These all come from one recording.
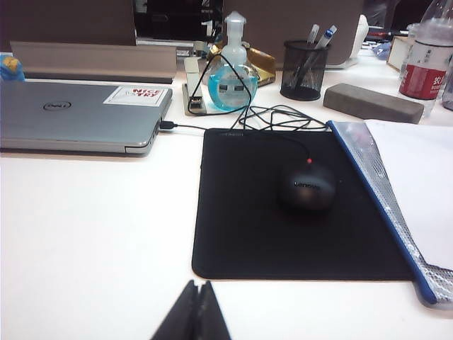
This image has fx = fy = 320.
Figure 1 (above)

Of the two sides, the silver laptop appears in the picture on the left.
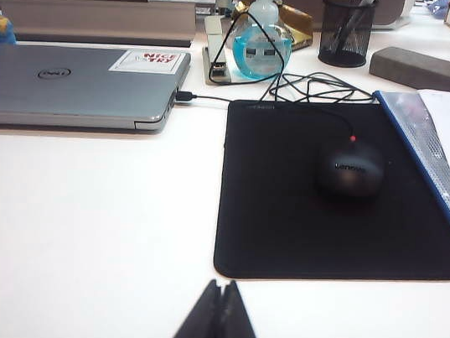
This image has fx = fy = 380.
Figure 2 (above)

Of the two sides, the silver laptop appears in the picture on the left.
